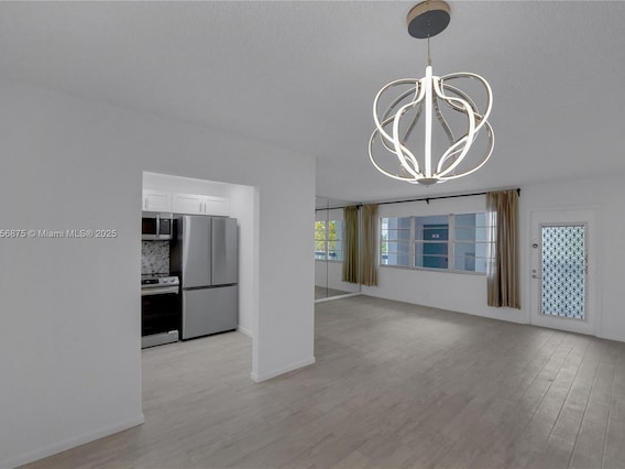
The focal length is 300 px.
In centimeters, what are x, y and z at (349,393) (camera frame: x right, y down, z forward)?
(36, 154, 290)

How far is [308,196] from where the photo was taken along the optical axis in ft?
11.8

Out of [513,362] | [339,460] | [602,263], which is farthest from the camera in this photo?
[602,263]

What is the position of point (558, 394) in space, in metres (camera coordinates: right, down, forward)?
(2.39, 1.55, 2.80)

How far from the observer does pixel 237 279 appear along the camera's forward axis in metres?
4.86

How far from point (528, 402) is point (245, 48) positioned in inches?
142

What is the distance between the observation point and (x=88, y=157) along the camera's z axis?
232 cm

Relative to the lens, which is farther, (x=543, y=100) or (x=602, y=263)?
(x=602, y=263)

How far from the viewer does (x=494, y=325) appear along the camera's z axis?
16.8ft

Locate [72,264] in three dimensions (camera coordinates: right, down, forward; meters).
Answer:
(-1.72, 0.22, 2.27)

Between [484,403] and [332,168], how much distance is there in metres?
3.21

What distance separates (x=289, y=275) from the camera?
3.42 meters

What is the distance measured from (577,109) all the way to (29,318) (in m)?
4.16

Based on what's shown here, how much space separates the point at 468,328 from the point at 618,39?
178 inches

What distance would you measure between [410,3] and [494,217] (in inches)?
209

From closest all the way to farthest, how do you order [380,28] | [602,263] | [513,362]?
[380,28], [513,362], [602,263]

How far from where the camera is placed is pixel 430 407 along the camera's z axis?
263cm

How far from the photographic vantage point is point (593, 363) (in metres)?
3.48

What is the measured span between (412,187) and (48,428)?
5629 millimetres

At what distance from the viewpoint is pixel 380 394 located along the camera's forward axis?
9.41 ft

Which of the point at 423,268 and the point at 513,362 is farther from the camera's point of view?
the point at 423,268

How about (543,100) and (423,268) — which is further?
(423,268)

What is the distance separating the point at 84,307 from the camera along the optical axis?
7.57 feet
